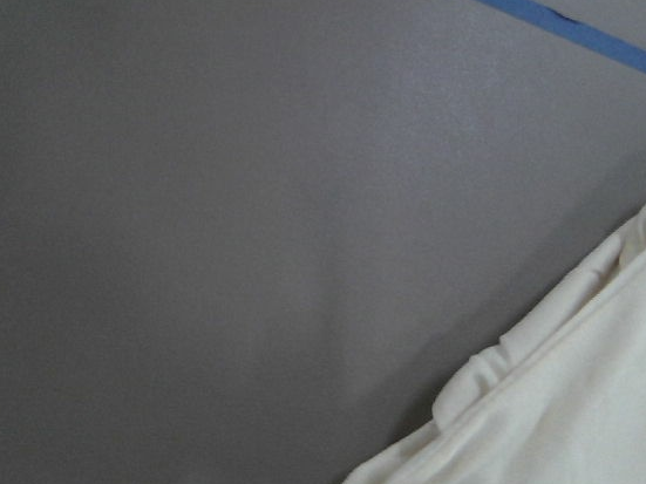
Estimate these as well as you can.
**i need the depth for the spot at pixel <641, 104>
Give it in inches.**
9.9

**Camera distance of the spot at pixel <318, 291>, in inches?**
7.7

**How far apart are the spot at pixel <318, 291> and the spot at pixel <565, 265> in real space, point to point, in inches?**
4.2

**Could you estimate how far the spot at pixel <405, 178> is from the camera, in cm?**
21.5

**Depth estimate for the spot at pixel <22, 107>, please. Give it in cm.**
18.3

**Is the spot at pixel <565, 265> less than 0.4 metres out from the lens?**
Yes

